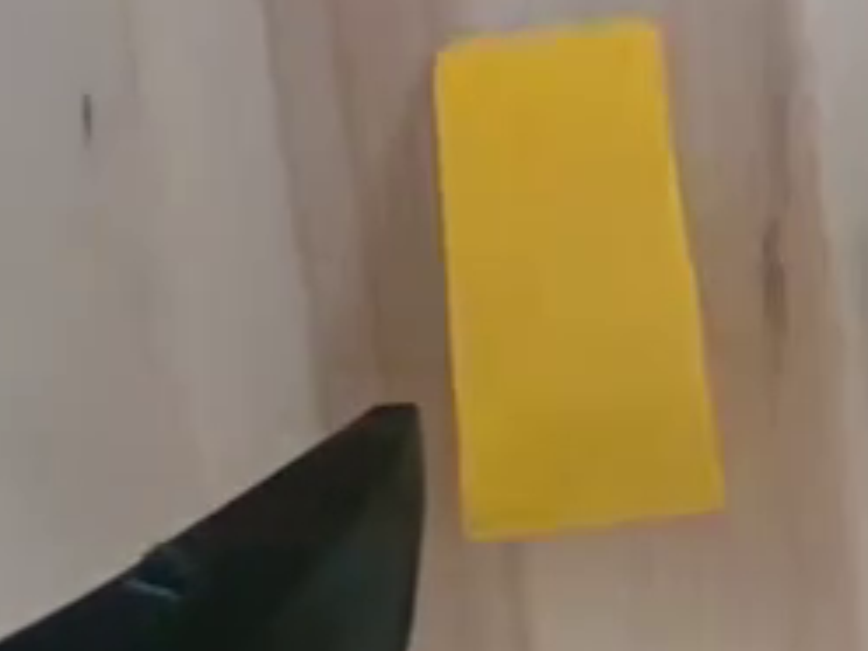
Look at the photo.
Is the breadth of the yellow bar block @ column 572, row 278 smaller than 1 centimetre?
No

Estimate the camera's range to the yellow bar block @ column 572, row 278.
0.136 metres

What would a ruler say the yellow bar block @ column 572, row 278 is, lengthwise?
0.064 metres

